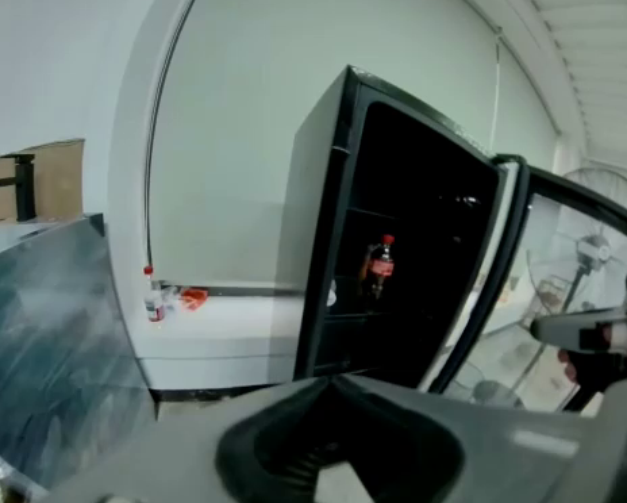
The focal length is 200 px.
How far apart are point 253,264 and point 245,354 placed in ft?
1.26

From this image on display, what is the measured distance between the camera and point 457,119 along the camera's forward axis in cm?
88.9

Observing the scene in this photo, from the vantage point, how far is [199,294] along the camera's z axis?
2.789 ft

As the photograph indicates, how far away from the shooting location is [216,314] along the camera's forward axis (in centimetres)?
79.2

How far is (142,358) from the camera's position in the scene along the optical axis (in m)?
0.61

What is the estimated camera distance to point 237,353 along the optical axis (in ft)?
2.41

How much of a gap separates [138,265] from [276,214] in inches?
22.20

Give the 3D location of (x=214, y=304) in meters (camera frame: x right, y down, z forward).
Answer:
(-0.447, 0.232, 0.841)

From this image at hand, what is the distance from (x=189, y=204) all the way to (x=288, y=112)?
1.684 feet

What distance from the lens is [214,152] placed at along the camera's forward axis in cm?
69.1

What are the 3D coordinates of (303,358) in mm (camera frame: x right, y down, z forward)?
(-17, 170, 296)

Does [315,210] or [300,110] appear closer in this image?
[315,210]

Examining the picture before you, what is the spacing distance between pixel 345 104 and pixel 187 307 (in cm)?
90.7

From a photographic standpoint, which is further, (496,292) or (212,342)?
(212,342)

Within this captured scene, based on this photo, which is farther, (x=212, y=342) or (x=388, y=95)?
(x=212, y=342)

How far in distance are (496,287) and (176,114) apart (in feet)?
3.51

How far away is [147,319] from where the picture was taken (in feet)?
2.12

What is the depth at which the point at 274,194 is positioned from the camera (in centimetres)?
80.7

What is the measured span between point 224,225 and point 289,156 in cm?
37.3

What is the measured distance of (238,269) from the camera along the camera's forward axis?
0.86 meters

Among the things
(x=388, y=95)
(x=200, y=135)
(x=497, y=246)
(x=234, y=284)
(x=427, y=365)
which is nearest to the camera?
(x=388, y=95)

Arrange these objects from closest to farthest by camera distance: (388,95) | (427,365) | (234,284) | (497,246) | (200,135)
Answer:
(388,95) < (497,246) < (427,365) < (200,135) < (234,284)

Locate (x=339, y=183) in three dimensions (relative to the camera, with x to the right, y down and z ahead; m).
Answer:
(0.031, -0.083, 0.242)
